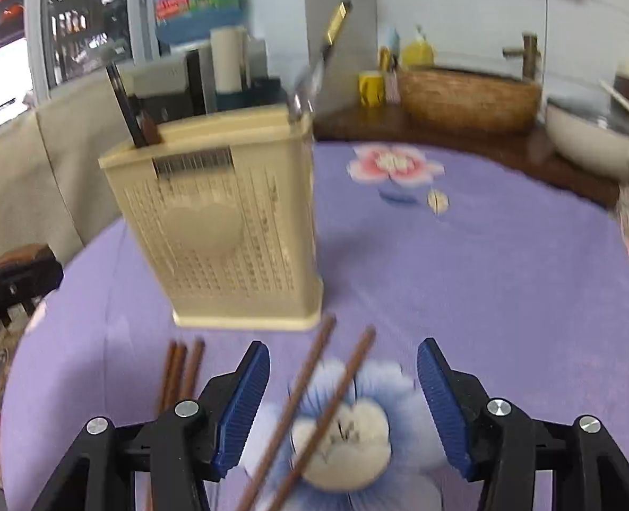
[request] I'd like the distance from the camera to the spot at pixel (258,465).
[a] 11 cm
[b] 17 cm
[reply] [b]
[request] Estimate the distance from the camera to the spot at pixel (285,189).
[a] 18 cm
[b] 32 cm
[c] 56 cm
[d] 10 cm
[reply] [a]
[request] Could you work out the distance between the spot at pixel (134,306) and the spot at pixel (285,189)?
[a] 45 cm
[b] 5 cm
[c] 22 cm
[d] 11 cm
[reply] [c]
[request] From this vantage point, how far off is the spot at pixel (299,254)?
[a] 46 cm
[b] 10 cm
[c] 101 cm
[d] 21 cm
[reply] [d]
[request] Can you measure the spot at pixel (168,251) to the spot at pixel (537,61)?
[a] 108 cm
[b] 185 cm
[reply] [a]
[request] Taking depth into account, what's the distance between the spot at pixel (299,254) and the spot at pixel (258,465)?
[a] 14 cm
[b] 8 cm
[c] 24 cm
[reply] [a]
[request] For my depth test, please say which of the spot at pixel (134,306) and the spot at pixel (537,61) is the farther object.
[a] the spot at pixel (134,306)
[b] the spot at pixel (537,61)
[reply] [b]
[request] Depth comparison between the spot at pixel (168,251) and the spot at pixel (118,292): which is farther?
[a] the spot at pixel (168,251)
[b] the spot at pixel (118,292)
[reply] [b]
